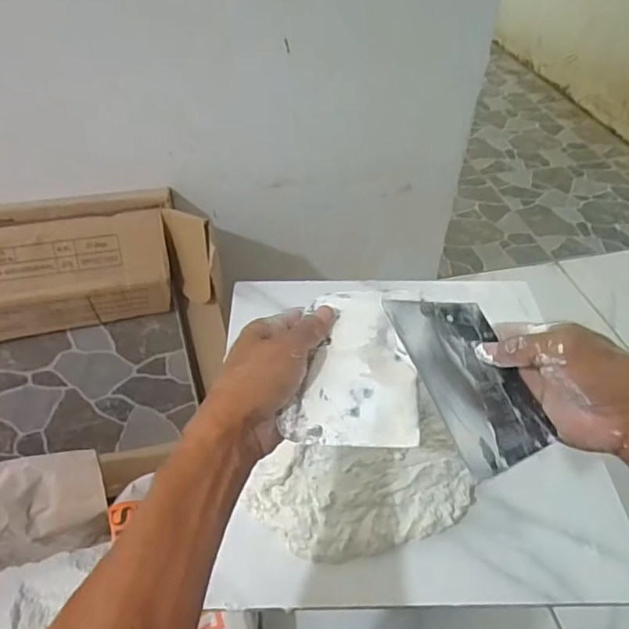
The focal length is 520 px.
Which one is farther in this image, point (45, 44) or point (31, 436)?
point (31, 436)

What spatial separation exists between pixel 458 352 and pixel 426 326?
0.030 m

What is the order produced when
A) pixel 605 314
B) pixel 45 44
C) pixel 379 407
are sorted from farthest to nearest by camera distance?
pixel 605 314
pixel 45 44
pixel 379 407

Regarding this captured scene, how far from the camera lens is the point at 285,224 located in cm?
85.5

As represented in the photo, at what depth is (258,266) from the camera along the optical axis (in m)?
0.887

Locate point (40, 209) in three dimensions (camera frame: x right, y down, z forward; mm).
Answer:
(-370, -142, 705)

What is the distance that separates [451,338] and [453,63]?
0.527 meters

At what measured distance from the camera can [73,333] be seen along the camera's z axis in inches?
30.54

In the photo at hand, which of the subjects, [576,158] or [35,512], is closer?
[35,512]

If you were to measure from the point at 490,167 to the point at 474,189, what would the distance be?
0.140m

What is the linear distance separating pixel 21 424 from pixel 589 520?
31.01 inches

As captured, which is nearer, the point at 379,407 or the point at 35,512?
the point at 379,407

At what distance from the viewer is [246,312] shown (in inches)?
26.13

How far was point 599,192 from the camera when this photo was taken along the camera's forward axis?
1425 mm

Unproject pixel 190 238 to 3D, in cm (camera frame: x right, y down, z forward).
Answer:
(-17.7, -10.9, 74.6)

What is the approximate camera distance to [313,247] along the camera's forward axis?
89.0cm

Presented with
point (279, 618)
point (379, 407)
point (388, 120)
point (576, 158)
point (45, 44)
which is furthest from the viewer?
point (576, 158)

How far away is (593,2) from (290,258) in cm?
146.0

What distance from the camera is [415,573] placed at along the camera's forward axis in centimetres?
45.6

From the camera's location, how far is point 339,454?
0.503 m

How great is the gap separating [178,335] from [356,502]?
45.0 centimetres

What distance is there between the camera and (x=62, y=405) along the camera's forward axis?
82.4cm

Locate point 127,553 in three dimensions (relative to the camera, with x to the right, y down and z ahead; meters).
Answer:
(-0.095, 0.121, 0.265)
